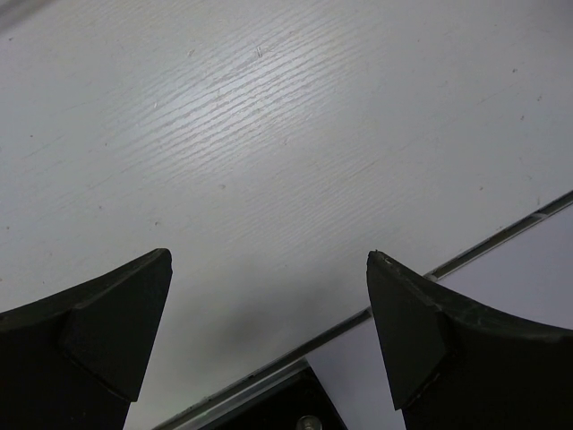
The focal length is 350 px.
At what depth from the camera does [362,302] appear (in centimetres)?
26.6

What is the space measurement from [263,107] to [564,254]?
0.835ft

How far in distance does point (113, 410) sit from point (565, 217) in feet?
1.040

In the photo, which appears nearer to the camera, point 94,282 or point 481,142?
point 94,282

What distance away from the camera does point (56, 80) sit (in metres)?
0.245

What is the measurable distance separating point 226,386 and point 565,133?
0.320m

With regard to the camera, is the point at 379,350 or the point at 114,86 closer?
the point at 114,86

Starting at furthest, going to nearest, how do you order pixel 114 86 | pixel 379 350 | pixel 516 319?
pixel 379 350 > pixel 114 86 > pixel 516 319

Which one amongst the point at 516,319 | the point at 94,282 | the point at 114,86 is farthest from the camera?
the point at 114,86

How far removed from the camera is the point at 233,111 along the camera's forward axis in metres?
0.251

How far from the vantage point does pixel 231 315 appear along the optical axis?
10.37 inches

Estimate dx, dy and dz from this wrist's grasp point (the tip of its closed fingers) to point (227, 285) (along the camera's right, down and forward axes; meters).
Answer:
(-0.033, 0.033, 0.112)

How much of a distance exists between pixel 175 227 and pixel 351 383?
7.05 inches

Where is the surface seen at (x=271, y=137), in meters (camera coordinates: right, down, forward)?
(-0.006, -0.058, 0.253)

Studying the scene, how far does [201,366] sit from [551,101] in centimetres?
32.9

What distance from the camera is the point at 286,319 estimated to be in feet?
0.870

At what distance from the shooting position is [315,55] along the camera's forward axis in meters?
0.250

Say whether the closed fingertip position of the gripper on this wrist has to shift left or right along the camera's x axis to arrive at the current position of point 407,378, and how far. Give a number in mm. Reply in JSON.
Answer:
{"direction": "right", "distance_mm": 42}

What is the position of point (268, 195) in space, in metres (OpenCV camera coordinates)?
(-0.008, -0.017, 0.257)

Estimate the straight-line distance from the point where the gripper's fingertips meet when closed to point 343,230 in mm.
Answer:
123

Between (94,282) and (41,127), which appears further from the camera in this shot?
(41,127)

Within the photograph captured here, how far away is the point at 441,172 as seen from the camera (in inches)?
10.23

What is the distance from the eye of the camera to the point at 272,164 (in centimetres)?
25.5

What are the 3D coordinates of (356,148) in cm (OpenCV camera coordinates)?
(5.6, -5.1, 25.6)

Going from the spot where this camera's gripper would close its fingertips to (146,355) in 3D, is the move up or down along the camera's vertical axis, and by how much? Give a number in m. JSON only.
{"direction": "down", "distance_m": 0.032}

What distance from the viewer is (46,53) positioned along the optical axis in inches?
9.57

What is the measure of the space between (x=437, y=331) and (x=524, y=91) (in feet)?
0.844
